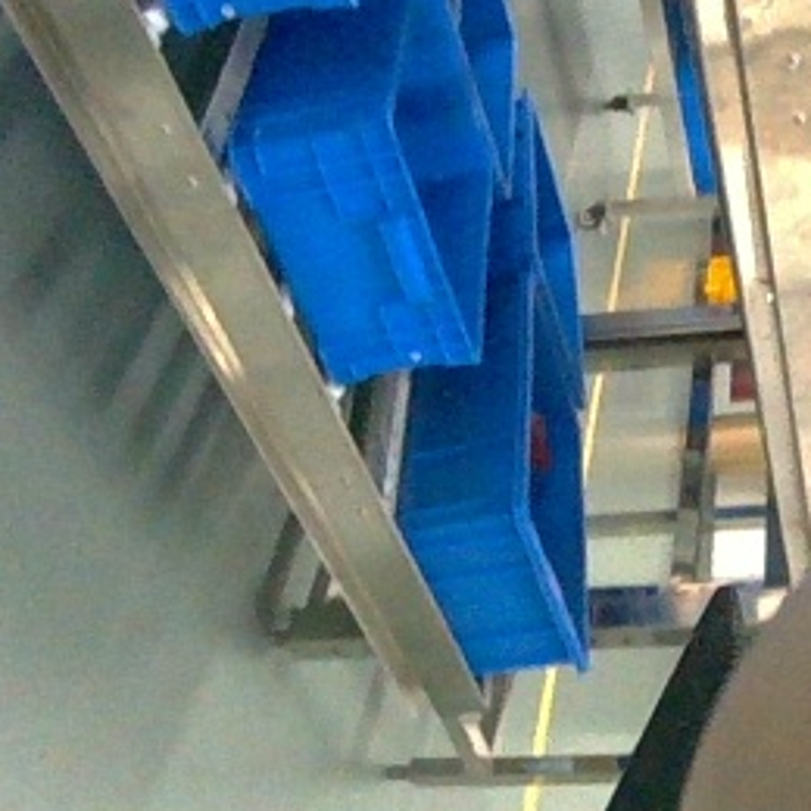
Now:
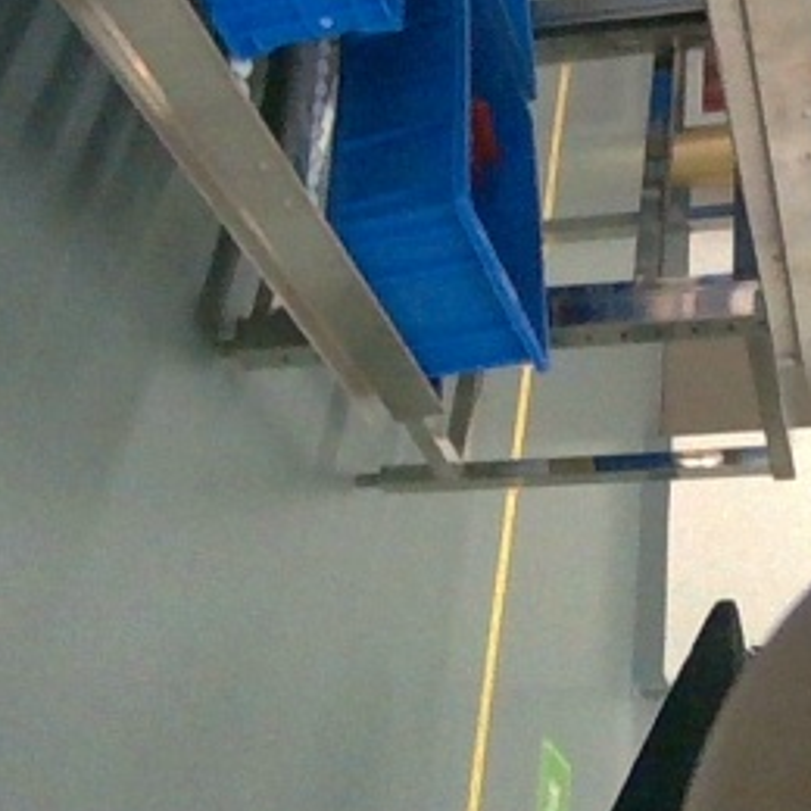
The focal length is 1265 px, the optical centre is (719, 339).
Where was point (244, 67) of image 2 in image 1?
[339, 390]
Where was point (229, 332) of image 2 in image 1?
[283, 622]
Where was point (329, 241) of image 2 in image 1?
[395, 543]
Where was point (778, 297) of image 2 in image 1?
hidden
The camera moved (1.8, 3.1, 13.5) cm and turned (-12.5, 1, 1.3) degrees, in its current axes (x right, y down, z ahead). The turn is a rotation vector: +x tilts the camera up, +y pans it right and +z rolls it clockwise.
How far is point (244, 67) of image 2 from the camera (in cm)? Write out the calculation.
In image 1: (339, 390)
Lens distortion: small
With the camera's turn undone = (339, 390) rotated by (12.5, -1, -1.3) degrees = (307, 120)
Parallax in x = 307 − 244 = 63 px
Pixels from centre = 307 − 719 = -412 px
Depth = (focal length × move right − pixels from centre × move ahead) / parallax = (1265 × 1.8 − (-412) × 13.5) / 63 = (2277 − (-5562)) / 63 = 7839 / 63 = 124.4 cm
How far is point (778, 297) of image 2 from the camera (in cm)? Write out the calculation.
In image 1: hidden, so can't triangulate
Estimated depth ≈ 139.4 cm
